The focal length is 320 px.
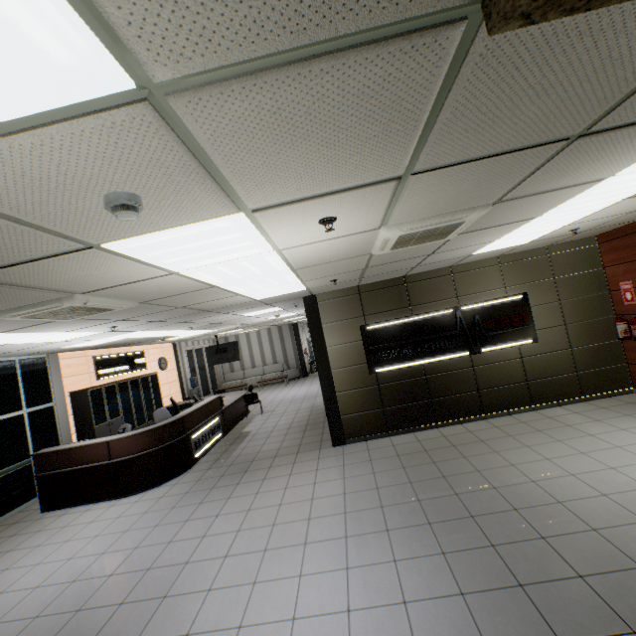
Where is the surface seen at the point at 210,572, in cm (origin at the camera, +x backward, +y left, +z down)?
(-367, 124, 294)

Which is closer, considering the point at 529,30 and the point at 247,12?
the point at 247,12

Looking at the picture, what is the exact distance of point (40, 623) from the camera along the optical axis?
134 inches

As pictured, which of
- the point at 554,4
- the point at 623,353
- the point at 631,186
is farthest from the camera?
the point at 623,353

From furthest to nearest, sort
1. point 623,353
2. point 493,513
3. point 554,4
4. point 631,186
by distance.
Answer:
point 623,353
point 493,513
point 631,186
point 554,4

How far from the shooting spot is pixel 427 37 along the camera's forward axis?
3.19ft

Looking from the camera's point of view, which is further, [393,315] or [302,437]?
[302,437]

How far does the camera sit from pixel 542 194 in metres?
2.87

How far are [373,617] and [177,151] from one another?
3672 mm

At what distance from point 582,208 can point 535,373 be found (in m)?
3.97

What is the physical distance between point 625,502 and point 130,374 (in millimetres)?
12478

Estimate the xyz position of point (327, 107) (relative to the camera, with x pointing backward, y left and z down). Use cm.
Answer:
(-119, -4, -79)

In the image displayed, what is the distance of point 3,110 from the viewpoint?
0.93 metres

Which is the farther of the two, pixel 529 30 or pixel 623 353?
pixel 623 353

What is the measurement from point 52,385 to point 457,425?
9.78 metres

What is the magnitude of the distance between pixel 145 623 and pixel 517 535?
12.6 feet

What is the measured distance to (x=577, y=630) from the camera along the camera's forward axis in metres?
2.29

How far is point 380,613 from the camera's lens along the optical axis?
8.96ft

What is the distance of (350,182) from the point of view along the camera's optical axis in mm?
1852

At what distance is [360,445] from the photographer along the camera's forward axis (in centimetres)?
657

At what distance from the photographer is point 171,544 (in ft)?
14.4

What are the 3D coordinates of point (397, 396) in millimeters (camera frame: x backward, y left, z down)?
(-6770, -1682, 1661)

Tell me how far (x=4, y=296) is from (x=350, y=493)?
4.71 meters
